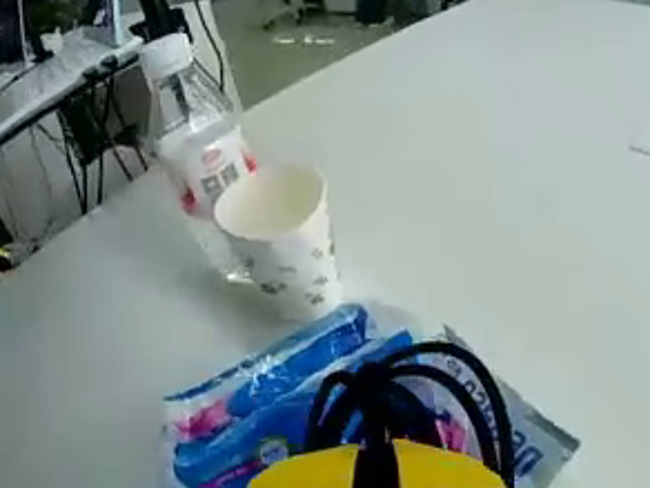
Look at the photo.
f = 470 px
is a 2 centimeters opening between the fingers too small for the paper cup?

yes

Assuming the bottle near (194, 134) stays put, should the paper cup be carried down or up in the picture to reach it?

up

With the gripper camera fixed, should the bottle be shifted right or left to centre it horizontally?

right

